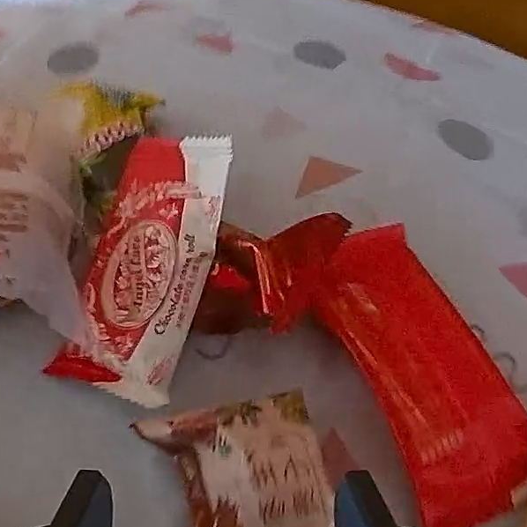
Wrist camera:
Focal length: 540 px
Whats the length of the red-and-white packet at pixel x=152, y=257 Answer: roughly 0.089 m
